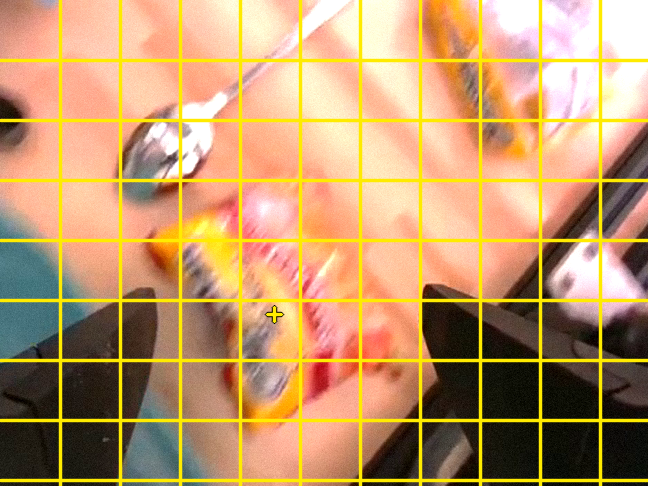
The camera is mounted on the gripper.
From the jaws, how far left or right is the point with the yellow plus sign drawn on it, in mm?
4 millimeters to the left.
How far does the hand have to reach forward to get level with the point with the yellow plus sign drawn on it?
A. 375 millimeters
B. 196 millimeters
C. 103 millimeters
C. 103 millimeters
